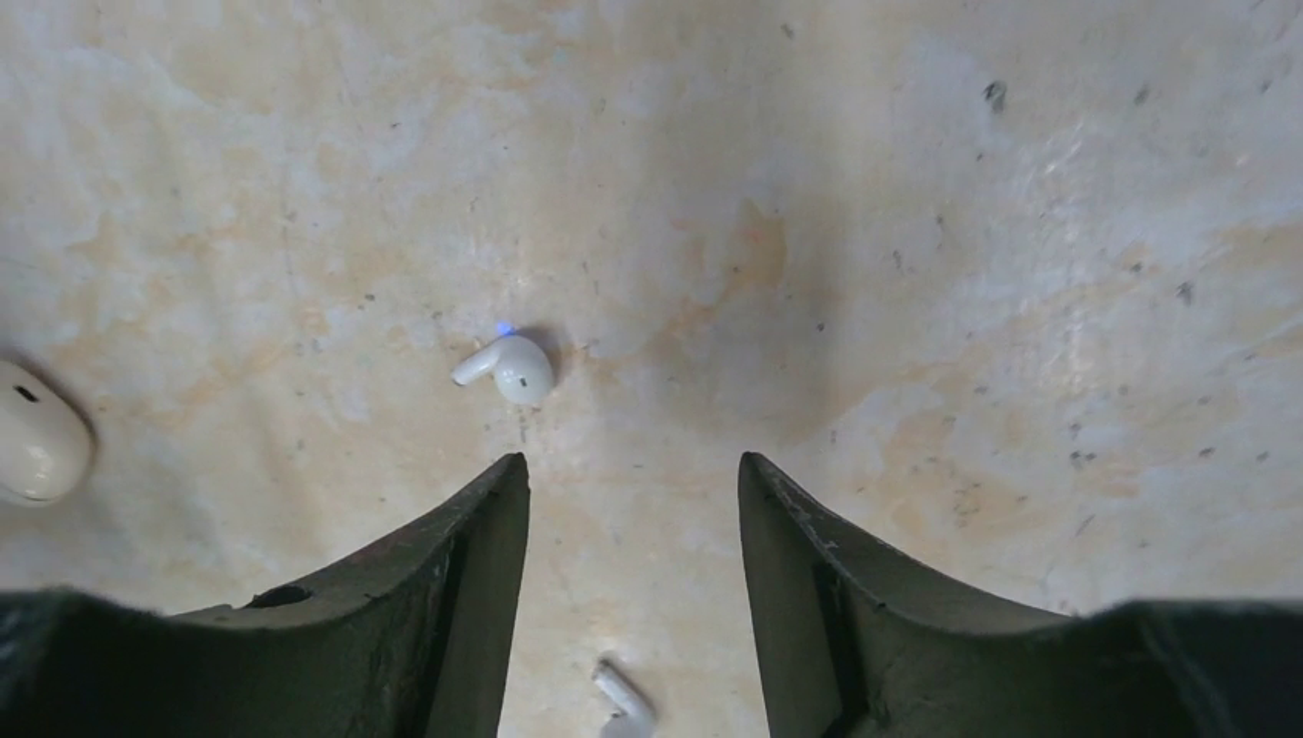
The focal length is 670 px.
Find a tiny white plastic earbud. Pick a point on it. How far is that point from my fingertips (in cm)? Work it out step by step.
Where the fingertips would meet: at (634, 465), depth ≈ 14.9 cm
Tiny white plastic earbud: at (513, 357), depth ≈ 18.1 cm
Ahead = object depth - fingertip depth = 18.1 - 14.9 = 3.2 cm
Right of the fingertips ≈ -3.3 cm
Down from the fingertips ≈ -2.5 cm
Total distance = √(ahead² + right² + down²) = √(3.2² + (-3.3)² + (-2.5)²) = 5.2 cm
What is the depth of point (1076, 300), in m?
0.142
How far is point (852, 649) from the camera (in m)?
0.068
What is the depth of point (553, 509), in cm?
20.0
